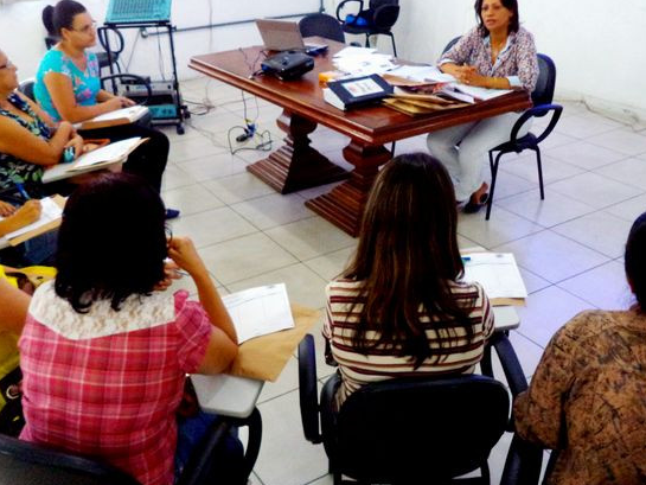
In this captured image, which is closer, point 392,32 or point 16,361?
point 16,361

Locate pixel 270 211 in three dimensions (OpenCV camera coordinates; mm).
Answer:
(-305, -180, 3572)

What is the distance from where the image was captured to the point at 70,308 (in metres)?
1.14

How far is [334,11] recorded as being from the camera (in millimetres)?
7106

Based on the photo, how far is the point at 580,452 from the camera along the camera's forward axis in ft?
3.76

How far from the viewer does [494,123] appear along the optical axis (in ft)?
11.0

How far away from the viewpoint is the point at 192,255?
1.47 meters

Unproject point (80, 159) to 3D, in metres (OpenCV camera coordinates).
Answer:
(-1.06, -0.36, 2.64)

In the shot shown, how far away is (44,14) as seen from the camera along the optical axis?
5132mm

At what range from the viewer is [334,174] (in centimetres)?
394

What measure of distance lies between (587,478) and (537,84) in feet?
9.00

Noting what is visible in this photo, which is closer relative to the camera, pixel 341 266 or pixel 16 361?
pixel 16 361

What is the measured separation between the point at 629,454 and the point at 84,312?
1.00m

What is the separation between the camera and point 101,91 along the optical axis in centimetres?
345

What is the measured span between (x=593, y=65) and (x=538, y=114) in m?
2.32

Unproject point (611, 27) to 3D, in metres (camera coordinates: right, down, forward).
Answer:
(2.28, -1.70, 4.91)

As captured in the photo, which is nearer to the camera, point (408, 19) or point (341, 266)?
point (341, 266)

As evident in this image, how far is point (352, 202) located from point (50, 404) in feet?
7.86

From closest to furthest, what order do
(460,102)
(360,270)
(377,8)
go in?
(360,270) → (460,102) → (377,8)

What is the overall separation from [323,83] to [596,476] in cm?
253

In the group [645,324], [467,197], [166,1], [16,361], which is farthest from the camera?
[166,1]

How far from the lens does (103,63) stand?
5.20 meters

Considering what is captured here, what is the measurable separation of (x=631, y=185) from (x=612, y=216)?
0.52 m
